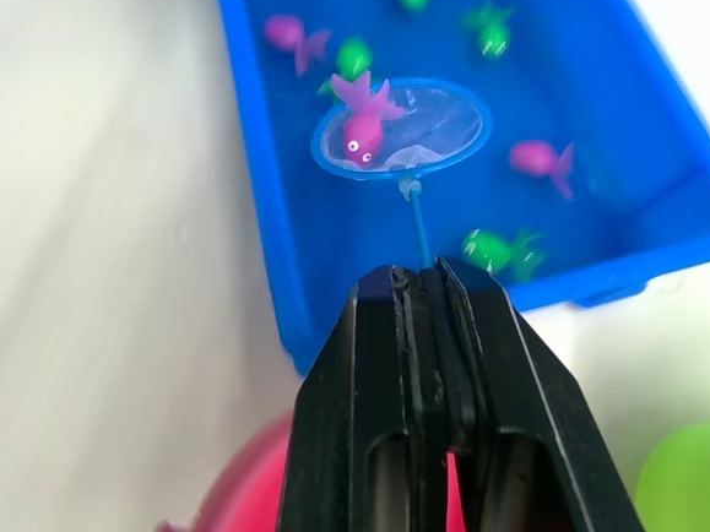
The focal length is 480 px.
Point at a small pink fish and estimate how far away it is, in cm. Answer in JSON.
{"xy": [285, 30], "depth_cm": 26.4}
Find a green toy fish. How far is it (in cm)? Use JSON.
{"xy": [486, 249], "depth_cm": 23.3}
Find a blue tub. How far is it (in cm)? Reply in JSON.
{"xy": [660, 206], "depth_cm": 23.2}
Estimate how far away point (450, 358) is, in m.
0.07
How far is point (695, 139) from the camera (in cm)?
21.3
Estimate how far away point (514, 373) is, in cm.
6.1
